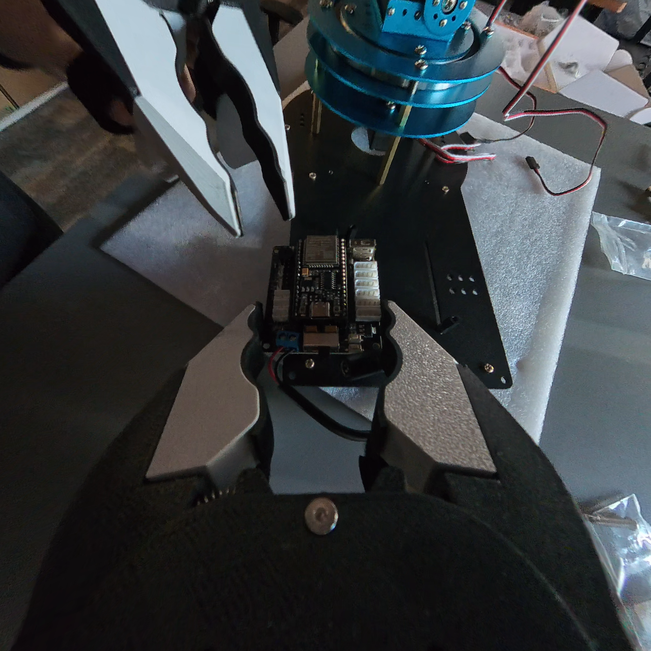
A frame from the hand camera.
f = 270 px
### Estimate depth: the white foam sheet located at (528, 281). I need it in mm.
Around 195 mm.

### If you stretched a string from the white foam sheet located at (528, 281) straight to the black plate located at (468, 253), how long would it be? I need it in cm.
Close to 4.9 cm.

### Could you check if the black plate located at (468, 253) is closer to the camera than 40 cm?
yes

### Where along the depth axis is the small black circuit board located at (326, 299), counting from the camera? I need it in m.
I'd estimate 0.133 m.

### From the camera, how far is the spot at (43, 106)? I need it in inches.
65.3 in, roughly.

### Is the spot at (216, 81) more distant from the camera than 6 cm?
yes

